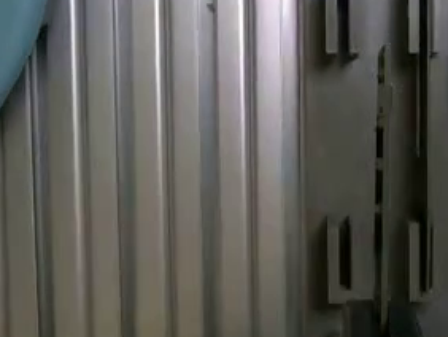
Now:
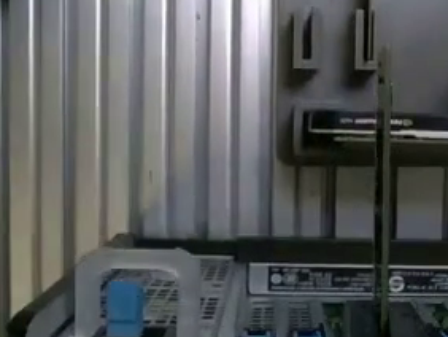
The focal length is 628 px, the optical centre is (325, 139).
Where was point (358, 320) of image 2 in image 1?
on the gripper
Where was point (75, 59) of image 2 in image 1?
[51, 277]
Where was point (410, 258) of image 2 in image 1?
out of view
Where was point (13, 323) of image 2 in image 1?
out of view
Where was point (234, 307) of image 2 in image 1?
out of view
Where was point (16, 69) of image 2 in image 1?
out of view
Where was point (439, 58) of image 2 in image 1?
out of view
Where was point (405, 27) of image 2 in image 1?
out of view
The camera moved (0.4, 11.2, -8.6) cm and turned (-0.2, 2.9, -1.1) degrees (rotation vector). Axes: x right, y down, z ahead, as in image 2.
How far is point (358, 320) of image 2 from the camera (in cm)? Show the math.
In image 1: it moves with the camera, so can't triangulate
Depth ≈ 13.5 cm
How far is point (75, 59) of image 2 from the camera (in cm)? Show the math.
In image 1: (51, 277)
Lens distortion: small
With the camera's turn undone = (51, 277) rotated by (0.2, -2.9, 1.1) degrees = (10, 272)
Shift in y = 272 − 59 = 213 px
Pixels from centre = 272 − 139 = 133 px
Depth = (focal length × move down − pixels from centre × move ahead) ÷ shift = (628 × 11.2 − 133 × (-8.6)) ÷ 213 = (7033.6 − (-1143.8)) ÷ 213 = 8177.4 ÷ 213 = 38.4 cm
